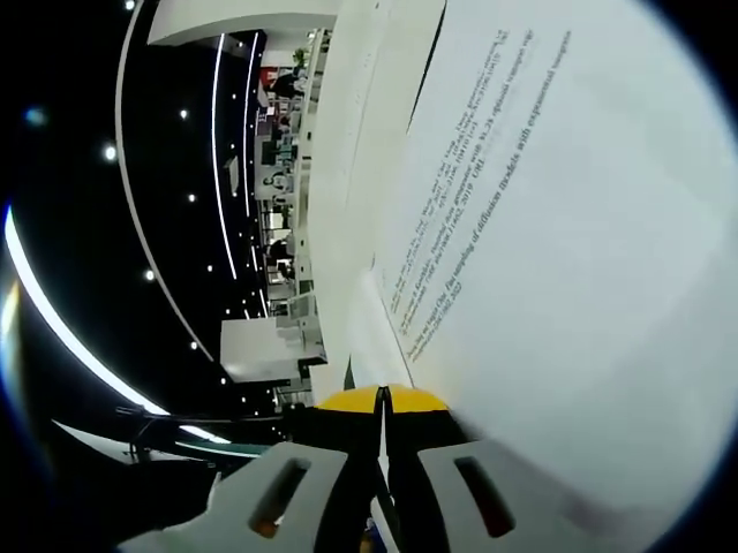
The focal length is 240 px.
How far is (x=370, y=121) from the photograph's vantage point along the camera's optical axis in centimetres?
16.8

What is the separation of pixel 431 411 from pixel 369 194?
0.157 meters

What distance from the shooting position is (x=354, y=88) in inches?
8.21

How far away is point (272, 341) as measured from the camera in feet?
13.430

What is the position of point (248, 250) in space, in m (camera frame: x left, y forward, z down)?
(3.186, 5.311, -0.753)

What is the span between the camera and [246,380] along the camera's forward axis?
13.727 ft

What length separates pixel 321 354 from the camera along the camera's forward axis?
4.157m

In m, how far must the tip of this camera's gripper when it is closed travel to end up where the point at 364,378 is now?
0.104

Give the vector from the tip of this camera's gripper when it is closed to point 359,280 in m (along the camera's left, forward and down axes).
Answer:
(0.022, 0.099, -0.063)

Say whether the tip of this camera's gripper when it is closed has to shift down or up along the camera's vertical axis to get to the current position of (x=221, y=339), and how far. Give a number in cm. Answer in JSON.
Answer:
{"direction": "down", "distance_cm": 106.9}

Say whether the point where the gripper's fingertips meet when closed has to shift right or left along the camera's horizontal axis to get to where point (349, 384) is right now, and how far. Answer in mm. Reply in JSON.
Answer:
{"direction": "left", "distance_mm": 45}

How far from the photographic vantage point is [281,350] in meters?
4.017

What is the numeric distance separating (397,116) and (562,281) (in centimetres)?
13.0

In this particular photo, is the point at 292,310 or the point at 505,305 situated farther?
the point at 292,310

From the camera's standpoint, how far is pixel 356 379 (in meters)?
0.265

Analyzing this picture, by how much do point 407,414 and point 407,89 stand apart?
0.163m

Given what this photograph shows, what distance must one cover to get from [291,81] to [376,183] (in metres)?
4.282

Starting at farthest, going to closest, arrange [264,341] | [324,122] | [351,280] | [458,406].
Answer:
[264,341], [324,122], [351,280], [458,406]

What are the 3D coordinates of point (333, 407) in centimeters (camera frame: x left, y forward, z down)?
(1.7, 8.3, 4.8)

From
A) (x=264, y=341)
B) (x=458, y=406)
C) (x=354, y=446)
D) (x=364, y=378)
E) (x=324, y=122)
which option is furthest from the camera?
(x=264, y=341)

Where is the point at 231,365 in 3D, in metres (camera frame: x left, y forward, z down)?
(2.751, 3.732, 1.574)

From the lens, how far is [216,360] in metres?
3.689

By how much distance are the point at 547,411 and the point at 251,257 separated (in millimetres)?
6142

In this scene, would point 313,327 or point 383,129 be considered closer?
point 383,129

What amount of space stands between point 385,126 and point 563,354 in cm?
16.2

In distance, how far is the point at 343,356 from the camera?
1.164ft
